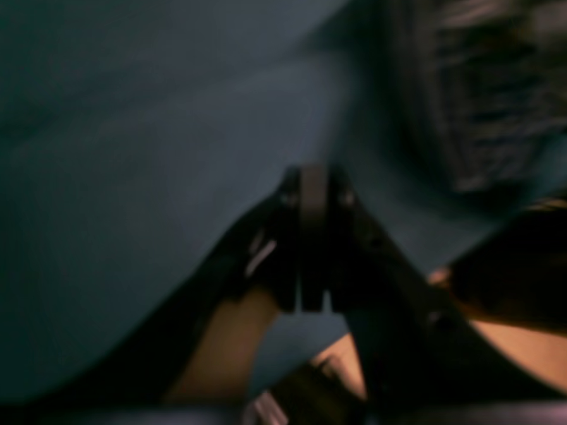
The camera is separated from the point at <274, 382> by 189 millimetres.
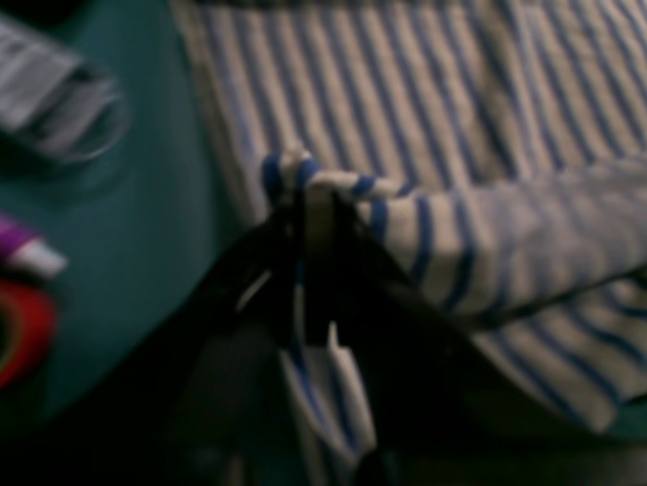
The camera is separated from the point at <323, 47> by 210 millimetres.
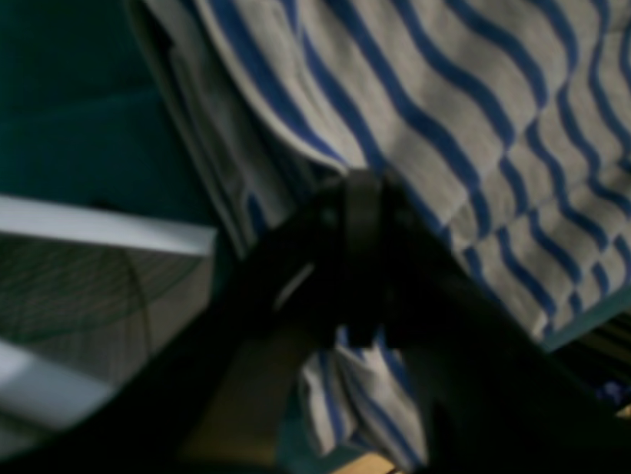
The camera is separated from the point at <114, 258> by 138 millimetres.
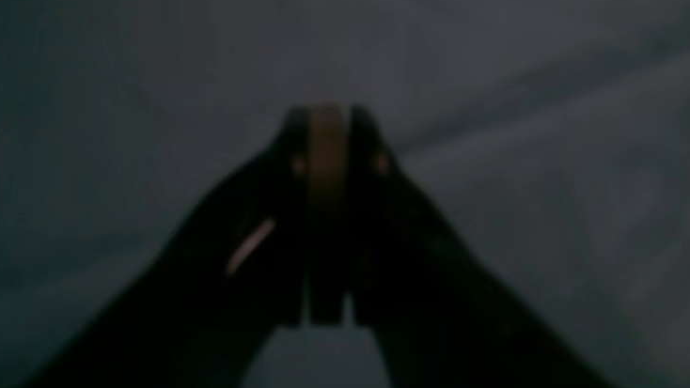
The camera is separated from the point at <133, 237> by 179 millimetres.
